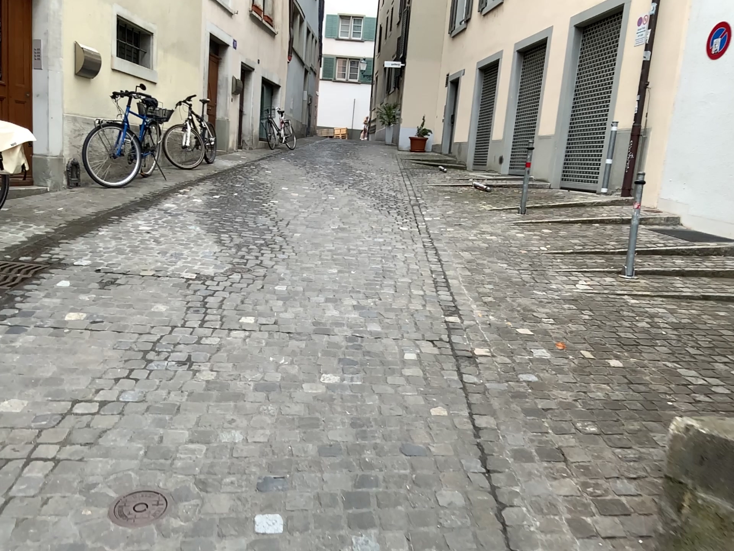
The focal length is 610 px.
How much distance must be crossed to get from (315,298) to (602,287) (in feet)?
7.50

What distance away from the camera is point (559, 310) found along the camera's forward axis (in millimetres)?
4070

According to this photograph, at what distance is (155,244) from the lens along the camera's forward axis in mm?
4801

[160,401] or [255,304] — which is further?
[255,304]

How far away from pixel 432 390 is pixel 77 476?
4.90 ft

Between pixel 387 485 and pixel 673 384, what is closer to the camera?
pixel 387 485

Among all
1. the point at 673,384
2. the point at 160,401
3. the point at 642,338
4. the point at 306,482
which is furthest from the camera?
the point at 642,338

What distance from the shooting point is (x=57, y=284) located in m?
3.78

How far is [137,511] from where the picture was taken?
1900 mm

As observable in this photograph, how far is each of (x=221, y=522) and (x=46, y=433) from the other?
2.79ft

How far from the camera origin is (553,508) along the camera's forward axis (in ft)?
6.69

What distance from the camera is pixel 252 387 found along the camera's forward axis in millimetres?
2703

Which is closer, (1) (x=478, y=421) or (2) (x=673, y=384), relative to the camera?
(1) (x=478, y=421)

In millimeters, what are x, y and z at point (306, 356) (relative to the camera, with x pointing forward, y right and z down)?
(3059, -272, 401)

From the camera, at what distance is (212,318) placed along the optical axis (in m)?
3.44

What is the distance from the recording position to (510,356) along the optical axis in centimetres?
325

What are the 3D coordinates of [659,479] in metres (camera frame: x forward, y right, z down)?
(1.97, 0.96, 0.66)

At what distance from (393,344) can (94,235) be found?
2.90m

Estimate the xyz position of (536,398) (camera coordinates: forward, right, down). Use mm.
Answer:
(2785, 799, 561)

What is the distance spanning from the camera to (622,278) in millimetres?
4980

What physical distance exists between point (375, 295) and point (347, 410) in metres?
1.54

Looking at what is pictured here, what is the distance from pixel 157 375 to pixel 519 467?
160 centimetres

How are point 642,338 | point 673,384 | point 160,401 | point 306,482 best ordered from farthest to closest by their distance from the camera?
point 642,338 → point 673,384 → point 160,401 → point 306,482
